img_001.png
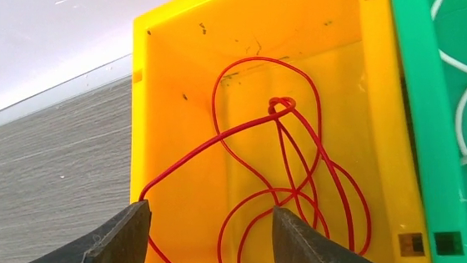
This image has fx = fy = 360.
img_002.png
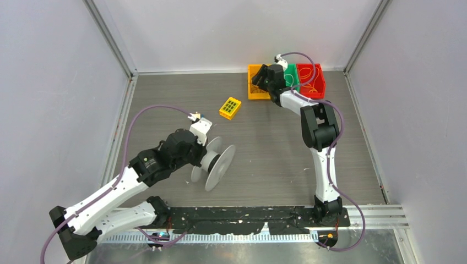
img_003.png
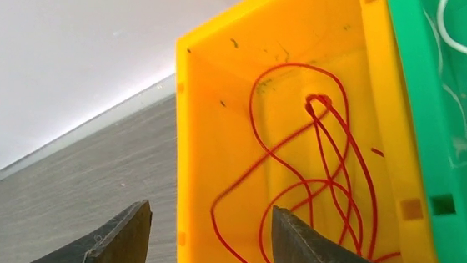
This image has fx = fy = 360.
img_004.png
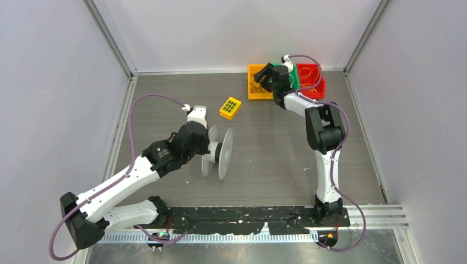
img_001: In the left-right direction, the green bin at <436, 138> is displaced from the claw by 7 cm to the right.
